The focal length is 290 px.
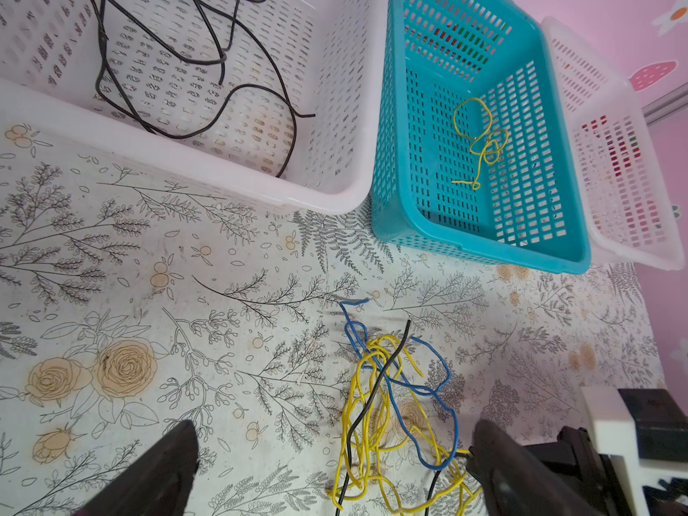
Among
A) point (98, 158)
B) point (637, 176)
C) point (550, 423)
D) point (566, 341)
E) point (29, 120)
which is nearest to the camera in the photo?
point (29, 120)

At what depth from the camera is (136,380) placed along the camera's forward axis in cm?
20.9

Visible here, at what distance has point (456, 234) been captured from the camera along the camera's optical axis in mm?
243

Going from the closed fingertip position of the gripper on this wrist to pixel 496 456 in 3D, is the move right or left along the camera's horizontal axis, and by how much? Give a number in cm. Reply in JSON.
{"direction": "right", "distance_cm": 4.5}

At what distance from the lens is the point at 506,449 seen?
0.077 m

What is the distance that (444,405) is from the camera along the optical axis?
307 mm

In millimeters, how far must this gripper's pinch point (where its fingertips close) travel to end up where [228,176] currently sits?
144

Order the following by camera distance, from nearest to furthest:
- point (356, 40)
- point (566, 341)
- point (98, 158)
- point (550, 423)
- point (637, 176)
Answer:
point (98, 158) → point (356, 40) → point (550, 423) → point (566, 341) → point (637, 176)

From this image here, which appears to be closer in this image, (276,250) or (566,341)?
(276,250)

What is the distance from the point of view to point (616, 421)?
177 millimetres

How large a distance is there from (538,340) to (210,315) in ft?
1.436

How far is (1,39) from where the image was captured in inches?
7.16

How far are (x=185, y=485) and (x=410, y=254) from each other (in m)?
0.309

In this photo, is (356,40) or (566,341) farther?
(566,341)

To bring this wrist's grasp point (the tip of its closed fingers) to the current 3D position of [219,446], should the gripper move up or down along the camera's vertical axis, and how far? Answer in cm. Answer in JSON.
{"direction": "down", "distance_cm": 8.4}

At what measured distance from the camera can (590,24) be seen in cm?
51.1

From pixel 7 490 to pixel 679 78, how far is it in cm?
108.5

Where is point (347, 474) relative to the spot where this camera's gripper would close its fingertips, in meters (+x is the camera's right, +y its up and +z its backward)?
(0.005, -0.124, -0.156)

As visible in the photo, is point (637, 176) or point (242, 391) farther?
point (637, 176)

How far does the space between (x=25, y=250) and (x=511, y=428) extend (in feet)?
1.657

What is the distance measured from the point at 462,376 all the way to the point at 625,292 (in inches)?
18.42

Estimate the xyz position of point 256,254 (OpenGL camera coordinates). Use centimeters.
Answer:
(-8.3, 0.2, -27.3)

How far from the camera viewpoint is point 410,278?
0.345 meters

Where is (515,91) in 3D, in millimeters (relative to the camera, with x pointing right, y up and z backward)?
(250, 225, -436)

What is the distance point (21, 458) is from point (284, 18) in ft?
1.469

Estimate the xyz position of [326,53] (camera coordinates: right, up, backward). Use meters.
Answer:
(-0.021, 0.220, -0.344)

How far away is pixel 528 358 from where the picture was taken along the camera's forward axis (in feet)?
1.308
